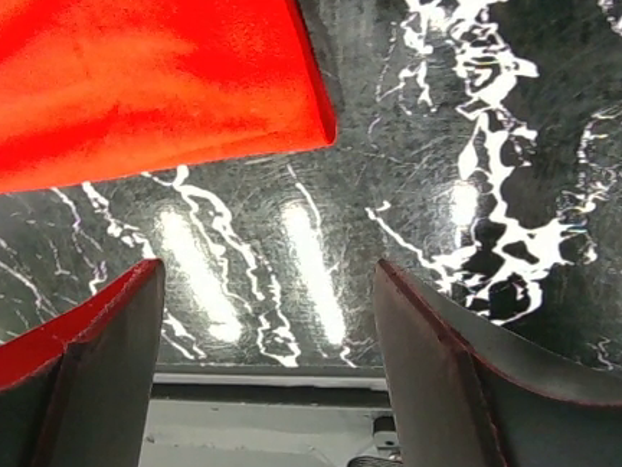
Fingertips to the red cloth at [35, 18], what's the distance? Something like 5.0 in.
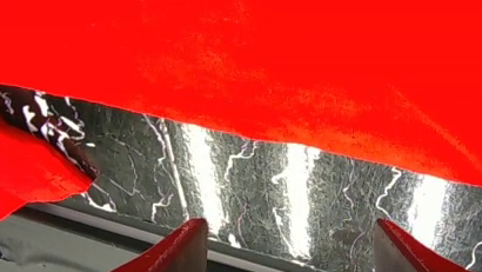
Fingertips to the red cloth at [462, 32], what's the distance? Something like 3.6 in.
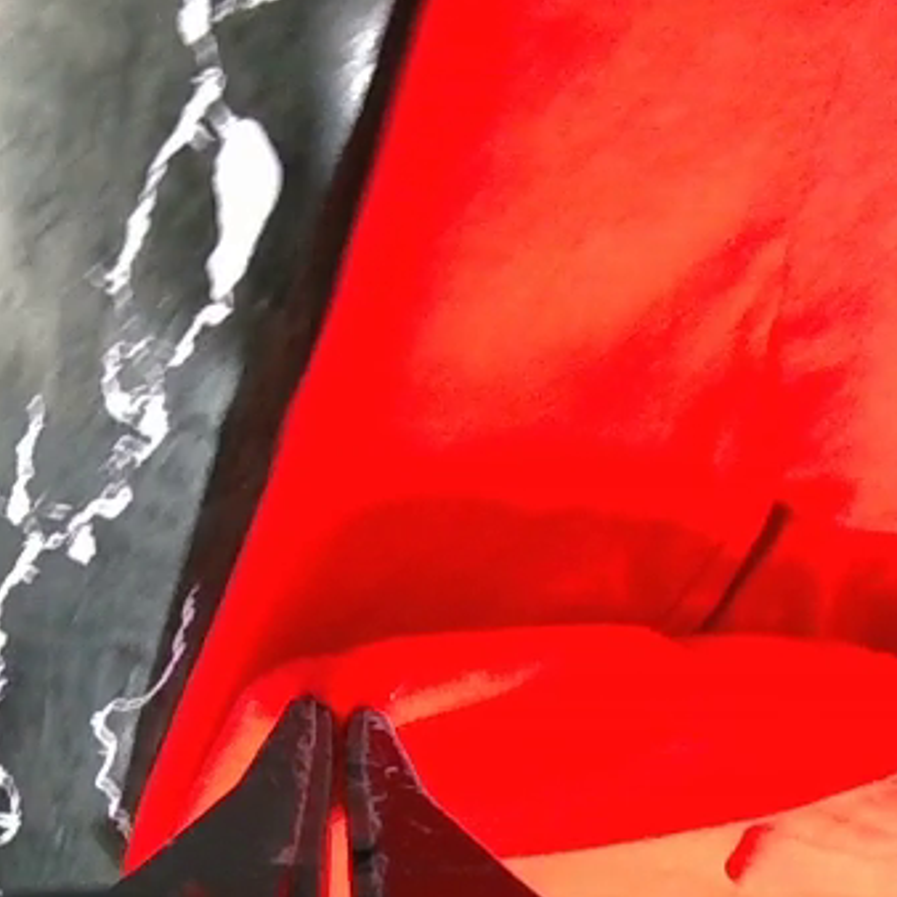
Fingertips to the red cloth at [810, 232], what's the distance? Something like 4.2 in.
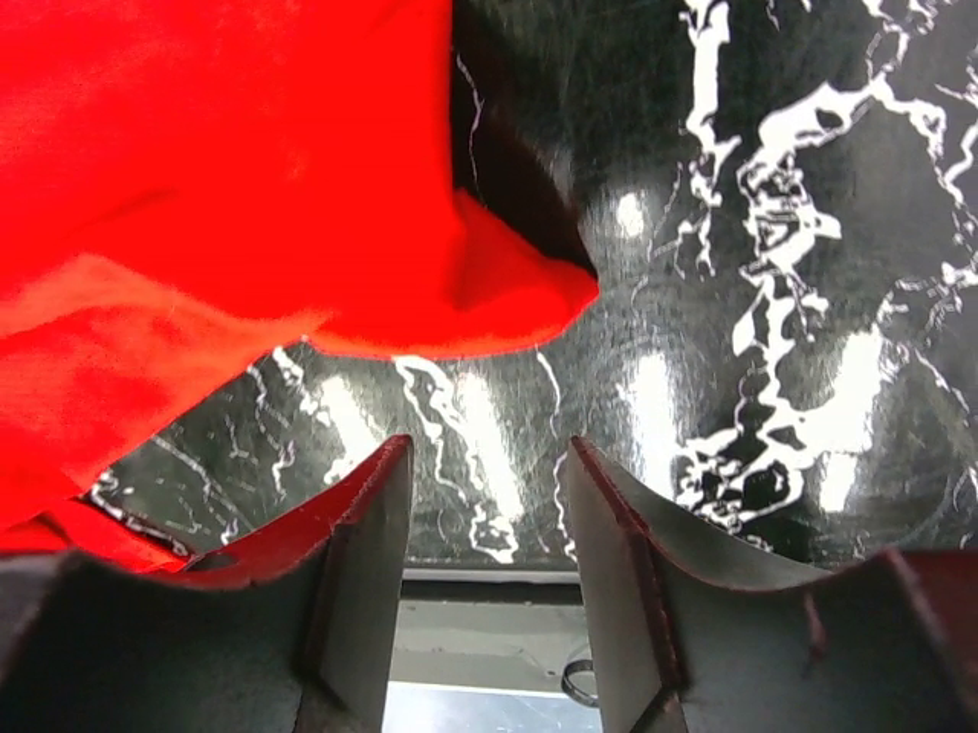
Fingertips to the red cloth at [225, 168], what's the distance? Something like 4.6 in.
